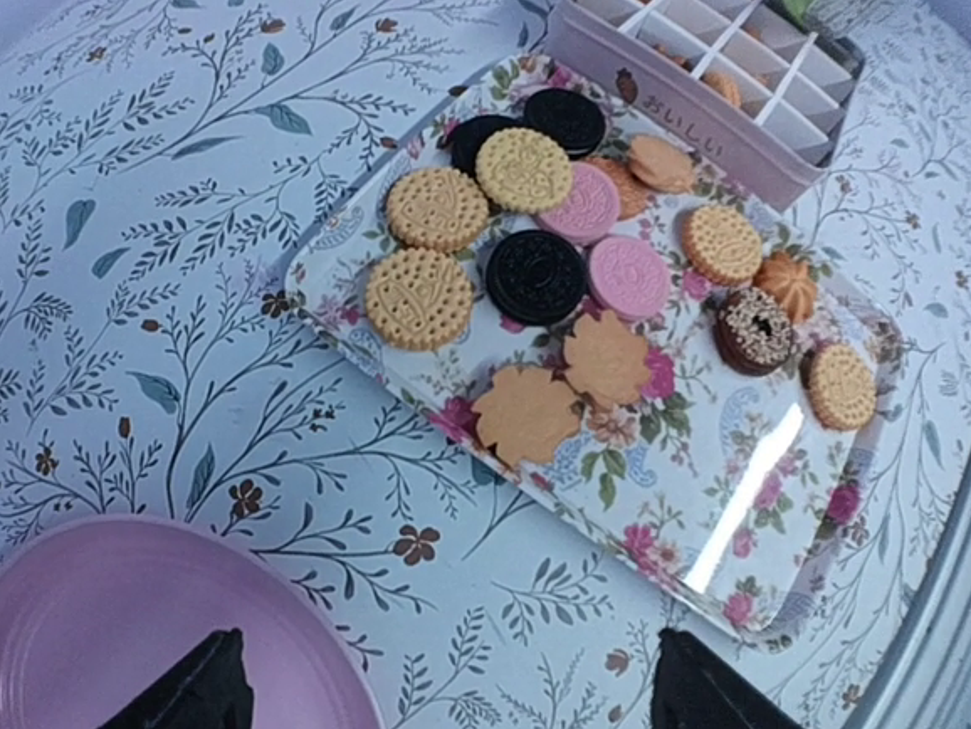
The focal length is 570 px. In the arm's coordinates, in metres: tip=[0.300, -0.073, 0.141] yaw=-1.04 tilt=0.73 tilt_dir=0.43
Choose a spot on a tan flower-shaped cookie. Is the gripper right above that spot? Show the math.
Tan flower-shaped cookie: pixel (526, 412)
Where the gripper would land: (421, 593)
Gap right in the image ≈ 0.042 m
Gap up in the image ≈ 0.075 m
Image right, in the arm's axes = (cos(yaw), sin(yaw)) = (cos(-1.04), sin(-1.04)) = (0.506, -0.862)
Image up, in the arm's axes = (-sin(yaw), cos(yaw)) = (0.862, 0.506)
Move = gap right × image right + gap up × image up = 0.042 × (0.506, -0.862) + 0.075 × (0.862, 0.506) = (0.086, 0.002) m
Goal = tip + move = (0.300, -0.073) + (0.086, 0.002) = (0.386, -0.071) m
Distance to move = √(0.086² + 0.002²) = 0.086 m
Lined up (within 0.02 m)? 0.086 ≥ 0.02, so no
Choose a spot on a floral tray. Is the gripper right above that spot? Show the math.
Floral tray: pixel (713, 484)
Where the gripper would land: (421, 593)
Gap right in the image ≈ 0.136 m
Gap up in the image ≈ 0.043 m
Image right, in the arm's axes = (cos(yaw), sin(yaw)) = (cos(-1.04), sin(-1.04)) = (0.506, -0.862)
Image up, in the arm's axes = (-sin(yaw), cos(yaw)) = (0.862, 0.506)
Move = gap right × image right + gap up × image up = 0.136 × (0.506, -0.862) + 0.043 × (0.862, 0.506) = (0.106, -0.095) m
Goal = tip + move = (0.300, -0.073) + (0.106, -0.095) = (0.406, -0.168) m
Distance to move = √(0.106² + (-0.095)²) = 0.142 m
Lined up (within 0.02 m)? 0.142 ≥ 0.02, so no
